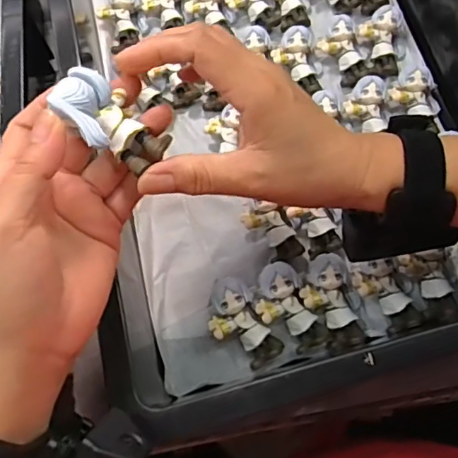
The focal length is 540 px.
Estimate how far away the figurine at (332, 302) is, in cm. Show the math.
Edges: (318, 255), (348, 349)
Real size ≈ 6.8 cm
Size in the image = √((348 − 318)² + (349 − 255)²) = 99 px
Distance from the camera = focal length × real size ÷ size in the image = 540 × 6.8 ÷ 99 = 37.1 cm
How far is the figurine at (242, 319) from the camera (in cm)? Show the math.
Edges: (215, 284), (276, 361)
Real size ≈ 6.7 cm
Size in the image = √((276 − 215)² + (361 − 284)²) = 98 px
Distance from the camera = focal length × real size ÷ size in the image = 540 × 6.7 ÷ 98 = 36.9 cm
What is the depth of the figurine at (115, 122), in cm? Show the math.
Edges: (61, 79), (154, 164)
Real size ≈ 6.1 cm
Size in the image = √((154 − 61)² + (164 − 79)²) = 126 px
Distance from the camera = focal length × real size ÷ size in the image = 540 × 6.1 ÷ 126 = 26.1 cm
